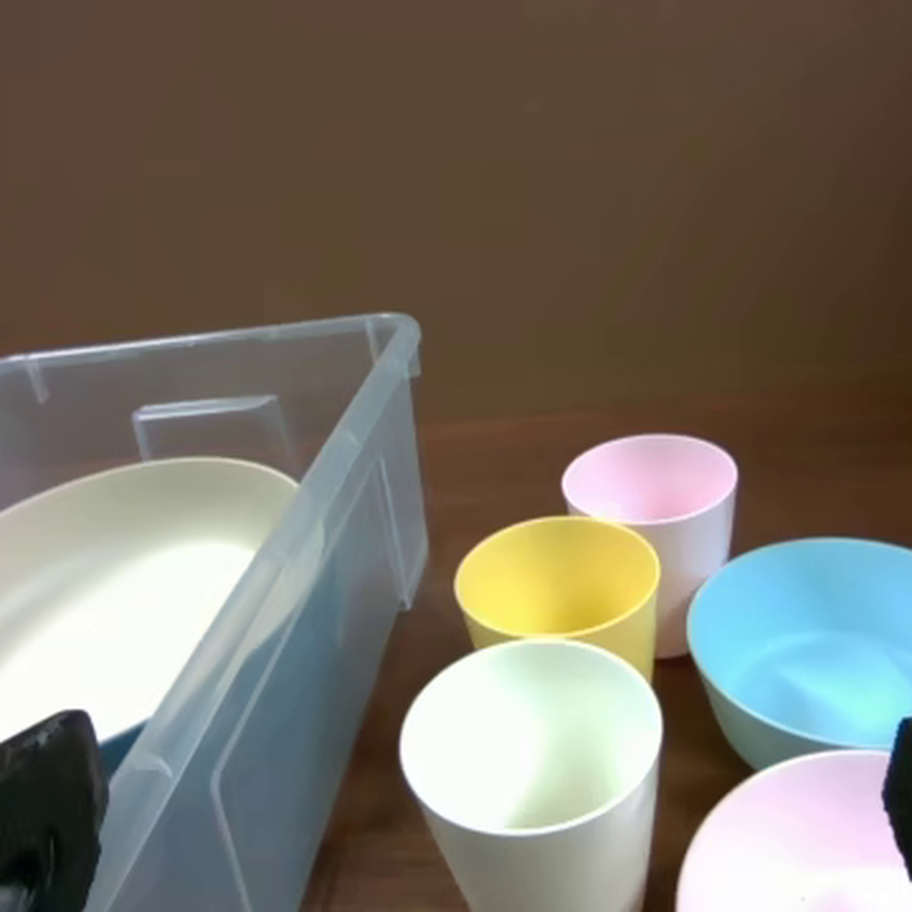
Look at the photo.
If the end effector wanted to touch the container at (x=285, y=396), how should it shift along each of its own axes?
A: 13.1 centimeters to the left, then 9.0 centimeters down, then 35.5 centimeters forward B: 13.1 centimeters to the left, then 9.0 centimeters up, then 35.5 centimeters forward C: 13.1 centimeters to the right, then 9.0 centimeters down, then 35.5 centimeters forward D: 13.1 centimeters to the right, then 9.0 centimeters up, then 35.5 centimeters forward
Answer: A
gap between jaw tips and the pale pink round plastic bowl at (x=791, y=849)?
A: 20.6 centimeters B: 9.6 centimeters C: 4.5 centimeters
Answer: A
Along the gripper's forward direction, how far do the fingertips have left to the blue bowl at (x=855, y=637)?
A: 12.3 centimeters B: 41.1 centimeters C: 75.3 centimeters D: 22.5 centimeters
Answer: D
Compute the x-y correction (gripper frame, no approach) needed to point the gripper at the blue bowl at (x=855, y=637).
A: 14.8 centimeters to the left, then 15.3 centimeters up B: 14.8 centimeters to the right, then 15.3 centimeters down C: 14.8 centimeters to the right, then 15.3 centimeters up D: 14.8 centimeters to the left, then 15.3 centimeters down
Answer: B
